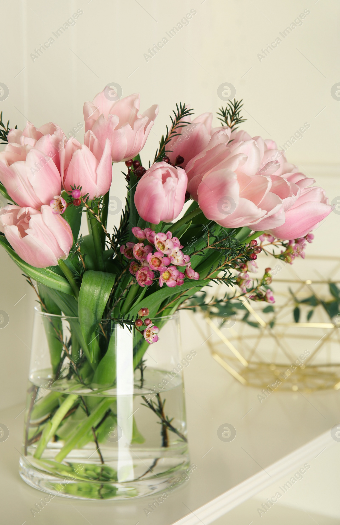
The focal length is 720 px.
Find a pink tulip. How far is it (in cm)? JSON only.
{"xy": [119, 123], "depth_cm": 66.9}
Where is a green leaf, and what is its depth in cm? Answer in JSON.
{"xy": [52, 328], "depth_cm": 69.8}
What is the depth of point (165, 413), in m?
0.706
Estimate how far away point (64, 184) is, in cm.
61.4
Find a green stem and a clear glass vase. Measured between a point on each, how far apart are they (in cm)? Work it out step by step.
Green stem: pixel (96, 240), depth ≈ 66.8 cm
Clear glass vase: pixel (104, 411), depth ≈ 67.3 cm
Offset in the image plane ≈ 15.9 cm
Depth offset = 67.3 − 66.8 = 0.5 cm
Distance = √(offset in the image plane² + depth offset²) = √(15.9² + 0.5²) = 15.9 cm
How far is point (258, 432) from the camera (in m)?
0.866
